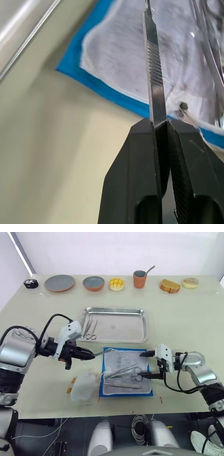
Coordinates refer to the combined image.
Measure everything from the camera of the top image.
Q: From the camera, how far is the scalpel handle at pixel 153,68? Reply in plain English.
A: About 10.9cm from the camera.
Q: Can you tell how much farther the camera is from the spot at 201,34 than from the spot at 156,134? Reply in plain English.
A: My estimate is 9.3cm.
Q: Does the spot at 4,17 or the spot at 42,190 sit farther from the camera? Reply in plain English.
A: The spot at 4,17, it's more distant.
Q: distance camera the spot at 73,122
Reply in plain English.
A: Looks like 15.0cm.
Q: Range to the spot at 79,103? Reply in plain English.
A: Its depth is about 15.4cm.
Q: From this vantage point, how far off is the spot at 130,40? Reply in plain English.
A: Maybe 16.9cm.
